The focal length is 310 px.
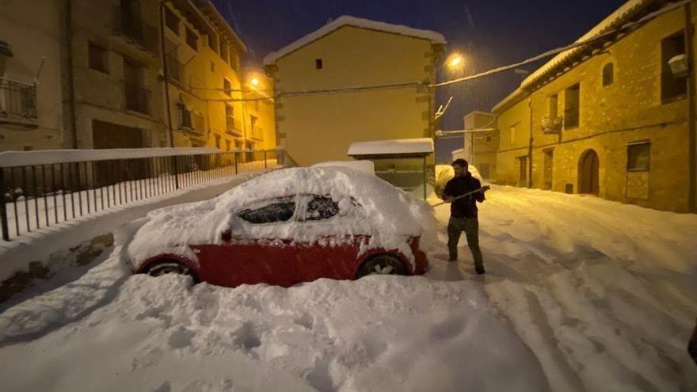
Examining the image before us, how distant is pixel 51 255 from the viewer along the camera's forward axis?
13.8ft

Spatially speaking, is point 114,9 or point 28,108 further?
point 114,9

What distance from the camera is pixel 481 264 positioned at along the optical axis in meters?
4.45

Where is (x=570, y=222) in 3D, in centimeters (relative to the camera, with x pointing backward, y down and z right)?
(-779, 67, 551)

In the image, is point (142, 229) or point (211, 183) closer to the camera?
point (142, 229)

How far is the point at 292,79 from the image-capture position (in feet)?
50.0

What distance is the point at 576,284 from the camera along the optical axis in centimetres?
399

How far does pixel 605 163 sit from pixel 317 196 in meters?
13.3

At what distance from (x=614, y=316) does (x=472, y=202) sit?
79.4 inches

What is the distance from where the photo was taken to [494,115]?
2531cm

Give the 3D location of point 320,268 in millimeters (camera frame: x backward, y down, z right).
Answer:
(-3848, 893, -345)

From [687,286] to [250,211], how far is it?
5.65 meters

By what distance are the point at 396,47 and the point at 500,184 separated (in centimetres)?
1384

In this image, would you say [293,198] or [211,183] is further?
[211,183]

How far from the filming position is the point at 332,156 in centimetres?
1527

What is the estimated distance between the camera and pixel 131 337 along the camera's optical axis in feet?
9.04

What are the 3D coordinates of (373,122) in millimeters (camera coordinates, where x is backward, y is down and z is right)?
(-14883, -3492, 1183)

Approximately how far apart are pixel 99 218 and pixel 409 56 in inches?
524

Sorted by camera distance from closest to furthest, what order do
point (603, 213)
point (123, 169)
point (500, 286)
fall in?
point (500, 286) → point (603, 213) → point (123, 169)

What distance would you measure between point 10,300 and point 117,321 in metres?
1.81

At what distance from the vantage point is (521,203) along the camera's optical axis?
38.3 ft

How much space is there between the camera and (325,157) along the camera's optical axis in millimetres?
15312

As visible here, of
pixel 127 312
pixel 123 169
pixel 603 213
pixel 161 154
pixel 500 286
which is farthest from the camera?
pixel 123 169
